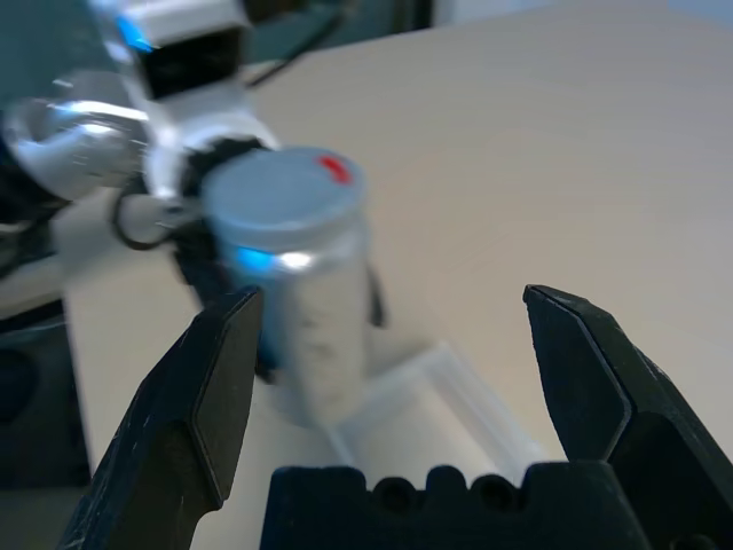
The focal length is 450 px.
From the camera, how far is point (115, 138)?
241 mm

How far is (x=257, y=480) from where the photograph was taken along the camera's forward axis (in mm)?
274

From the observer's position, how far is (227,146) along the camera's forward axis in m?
0.213

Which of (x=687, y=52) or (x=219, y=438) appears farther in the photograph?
(x=687, y=52)

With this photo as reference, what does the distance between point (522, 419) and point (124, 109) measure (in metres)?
0.304

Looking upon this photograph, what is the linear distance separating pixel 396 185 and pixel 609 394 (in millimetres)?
430

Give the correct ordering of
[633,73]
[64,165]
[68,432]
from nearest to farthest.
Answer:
[64,165] → [633,73] → [68,432]

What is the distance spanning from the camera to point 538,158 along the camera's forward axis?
53.2cm

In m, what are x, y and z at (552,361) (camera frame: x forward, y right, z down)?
(0.107, 0.046, 0.021)

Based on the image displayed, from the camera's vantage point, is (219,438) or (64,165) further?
(64,165)

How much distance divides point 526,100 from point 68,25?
47.05 inches

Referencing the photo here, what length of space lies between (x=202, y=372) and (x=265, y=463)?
0.223 m

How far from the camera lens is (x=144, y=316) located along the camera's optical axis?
0.365 meters

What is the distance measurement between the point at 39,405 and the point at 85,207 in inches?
35.20

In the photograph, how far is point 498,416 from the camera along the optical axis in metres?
0.300

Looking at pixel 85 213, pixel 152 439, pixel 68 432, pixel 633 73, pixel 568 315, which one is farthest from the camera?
pixel 68 432

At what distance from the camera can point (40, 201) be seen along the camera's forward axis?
0.259m

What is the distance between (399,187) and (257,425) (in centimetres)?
29.6

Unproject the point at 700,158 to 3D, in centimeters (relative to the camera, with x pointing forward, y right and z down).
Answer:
(52.7, 40.1, -13.6)

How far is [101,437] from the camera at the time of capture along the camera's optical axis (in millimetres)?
291

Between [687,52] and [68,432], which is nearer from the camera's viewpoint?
[687,52]

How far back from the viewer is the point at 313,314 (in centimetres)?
15.2

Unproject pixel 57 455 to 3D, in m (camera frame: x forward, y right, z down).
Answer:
(1.058, -0.715, 0.429)
